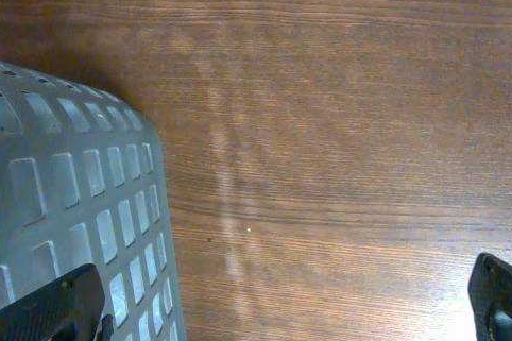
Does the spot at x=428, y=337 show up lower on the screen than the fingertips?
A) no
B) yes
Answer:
B
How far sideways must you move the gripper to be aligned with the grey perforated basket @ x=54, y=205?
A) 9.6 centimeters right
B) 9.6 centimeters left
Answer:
B
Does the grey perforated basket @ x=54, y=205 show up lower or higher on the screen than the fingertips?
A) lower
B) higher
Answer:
B
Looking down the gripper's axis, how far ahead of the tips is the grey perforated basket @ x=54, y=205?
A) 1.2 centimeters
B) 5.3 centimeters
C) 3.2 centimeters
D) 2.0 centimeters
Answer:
B
